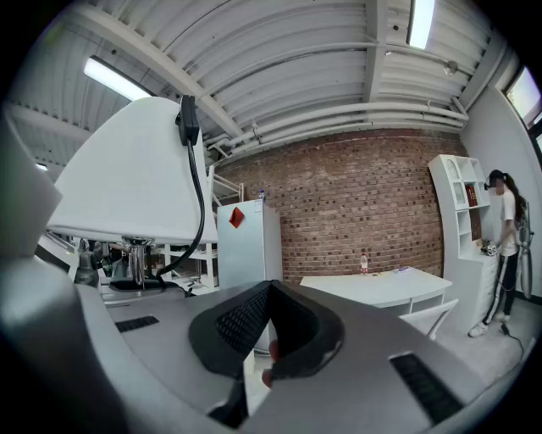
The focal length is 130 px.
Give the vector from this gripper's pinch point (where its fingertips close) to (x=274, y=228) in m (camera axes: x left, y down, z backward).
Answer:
(-0.039, 0.065, -1.215)

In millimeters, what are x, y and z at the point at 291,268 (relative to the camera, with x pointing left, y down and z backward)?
(-241, 616, -1469)

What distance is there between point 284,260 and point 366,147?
1.780 m

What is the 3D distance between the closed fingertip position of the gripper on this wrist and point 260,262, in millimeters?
942

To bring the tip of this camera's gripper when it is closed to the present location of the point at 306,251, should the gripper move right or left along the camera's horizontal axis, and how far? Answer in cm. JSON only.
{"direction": "right", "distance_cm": 41.7}

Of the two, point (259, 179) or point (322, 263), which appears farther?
point (259, 179)

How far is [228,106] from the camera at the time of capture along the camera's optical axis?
1376 millimetres

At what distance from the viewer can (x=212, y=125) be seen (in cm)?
161.6

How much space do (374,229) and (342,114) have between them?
1.465 m

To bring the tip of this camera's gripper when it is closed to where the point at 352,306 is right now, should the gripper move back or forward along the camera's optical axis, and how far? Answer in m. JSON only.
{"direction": "back", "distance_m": 0.048}

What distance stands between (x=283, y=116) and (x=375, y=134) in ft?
4.305

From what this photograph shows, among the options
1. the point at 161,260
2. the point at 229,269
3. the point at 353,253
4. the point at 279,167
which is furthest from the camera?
the point at 161,260

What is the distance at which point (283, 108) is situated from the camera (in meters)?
1.413

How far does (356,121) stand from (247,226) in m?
1.891

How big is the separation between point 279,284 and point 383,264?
5.385 feet

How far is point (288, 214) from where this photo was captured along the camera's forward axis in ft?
5.167

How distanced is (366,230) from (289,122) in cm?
152.7

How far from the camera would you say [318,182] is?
1.482m

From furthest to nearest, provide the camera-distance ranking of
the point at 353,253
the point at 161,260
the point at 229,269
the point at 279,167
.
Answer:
the point at 161,260 → the point at 279,167 → the point at 353,253 → the point at 229,269

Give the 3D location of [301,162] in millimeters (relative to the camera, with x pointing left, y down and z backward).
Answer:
(-399, -725, -1596)

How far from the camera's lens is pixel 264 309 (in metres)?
0.092

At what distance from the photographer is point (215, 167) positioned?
2.190 meters

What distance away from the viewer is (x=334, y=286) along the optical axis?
926 millimetres

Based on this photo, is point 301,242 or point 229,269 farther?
point 301,242

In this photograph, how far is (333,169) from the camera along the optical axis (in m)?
1.436

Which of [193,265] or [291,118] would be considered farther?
[193,265]

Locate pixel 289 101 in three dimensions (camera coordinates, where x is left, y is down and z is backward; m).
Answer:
(-0.230, -1.527, -1.341)
